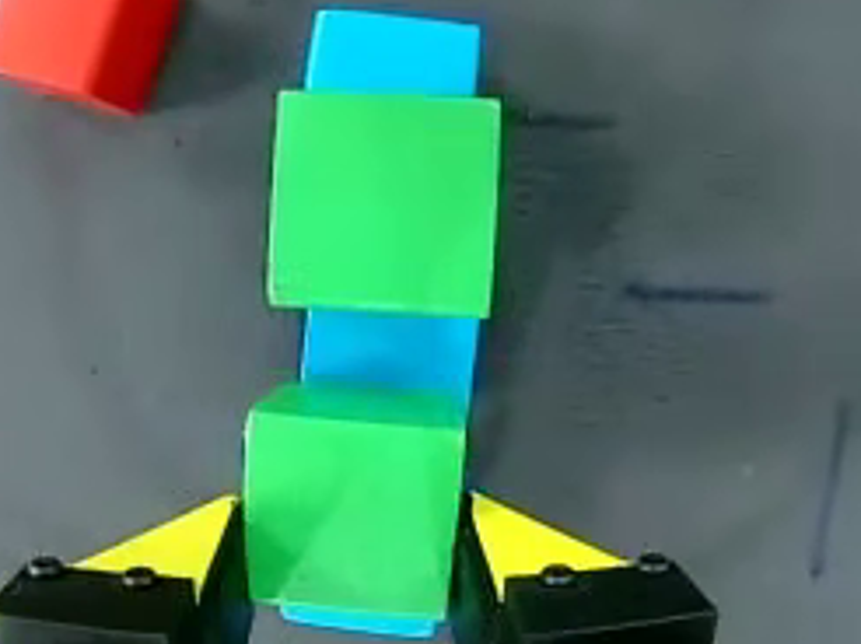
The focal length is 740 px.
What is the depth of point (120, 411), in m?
0.160
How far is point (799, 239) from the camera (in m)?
0.150
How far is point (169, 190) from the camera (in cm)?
15.9
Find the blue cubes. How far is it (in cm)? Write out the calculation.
Pixel: (393, 50)
Edges: (309, 52), (481, 52)
Apparent size = 481 − 309 = 172 px
Physical size ≈ 3.0 cm
Depth = focal length × physical size ÷ apparent size = 740 × 3.0 ÷ 172 = 12.9 cm
